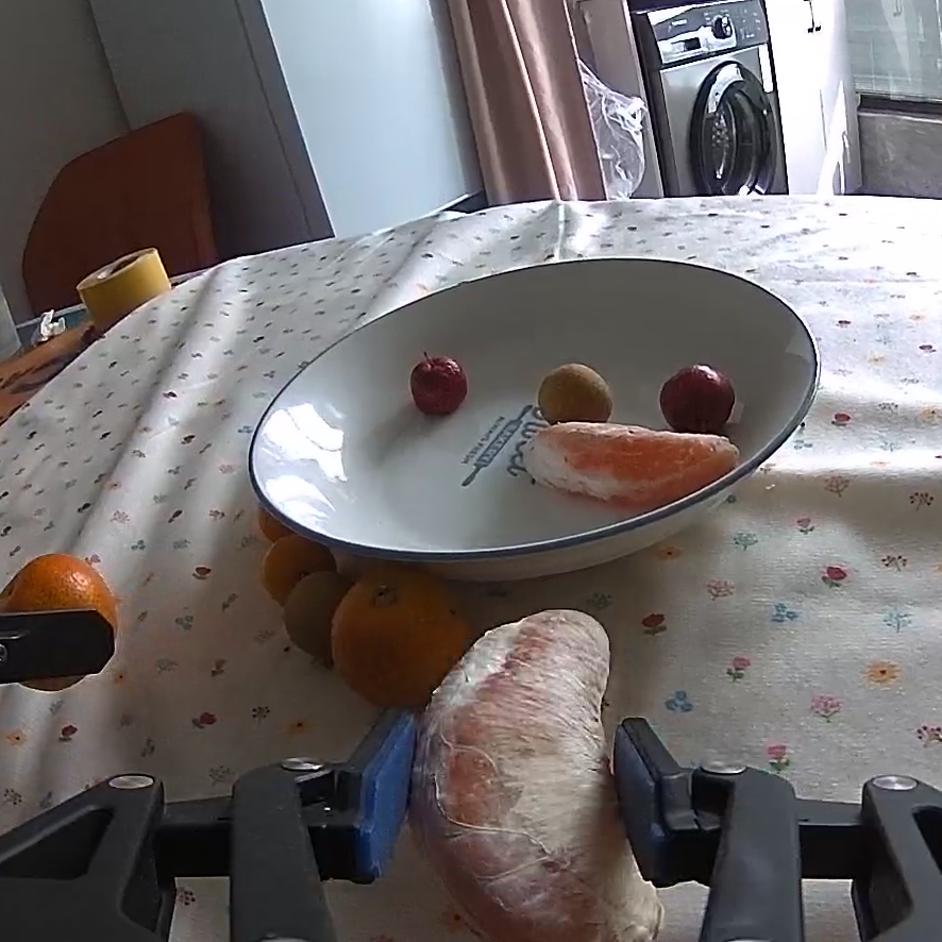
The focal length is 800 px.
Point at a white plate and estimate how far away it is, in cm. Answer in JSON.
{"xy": [364, 474], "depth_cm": 30.4}
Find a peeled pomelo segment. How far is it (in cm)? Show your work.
Location: (623, 465)
Edges: (625, 505), (634, 427)
Size in pixels = √((634 - 625)² + (505 - 427)²) = 79 px
Physical size ≈ 2.5 cm
Distance from the camera = focal length × physical size / size in pixels = 800 × 2.5 / 79 = 25.3 cm
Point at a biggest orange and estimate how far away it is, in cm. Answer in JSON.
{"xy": [56, 579], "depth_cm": 20.6}
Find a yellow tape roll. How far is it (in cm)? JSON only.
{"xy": [121, 287], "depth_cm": 59.1}
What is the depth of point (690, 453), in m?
0.243
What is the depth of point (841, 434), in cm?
27.4
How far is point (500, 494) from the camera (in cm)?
28.1
